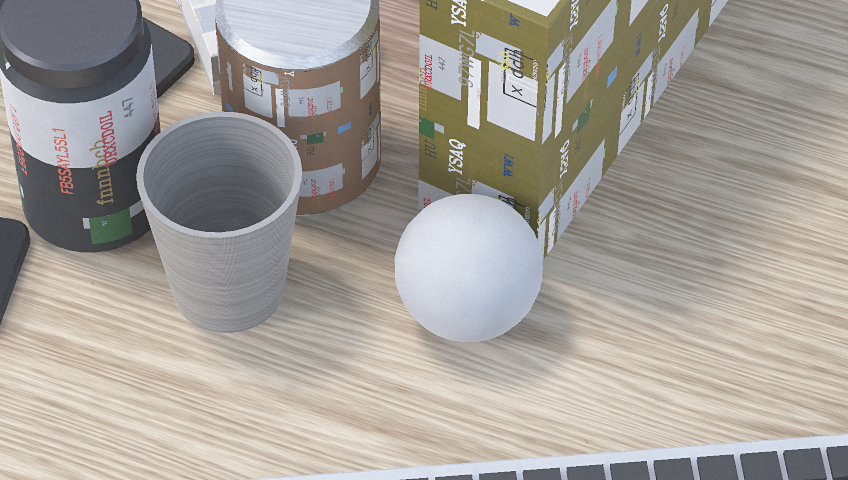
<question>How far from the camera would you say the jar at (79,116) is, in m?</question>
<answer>1.21 meters.</answer>
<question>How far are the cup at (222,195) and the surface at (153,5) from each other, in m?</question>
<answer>0.16 meters.</answer>
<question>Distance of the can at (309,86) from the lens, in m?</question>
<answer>1.23 meters.</answer>
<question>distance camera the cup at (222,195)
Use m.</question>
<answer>1.27 meters.</answer>
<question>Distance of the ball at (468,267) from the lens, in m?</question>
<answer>1.21 meters.</answer>
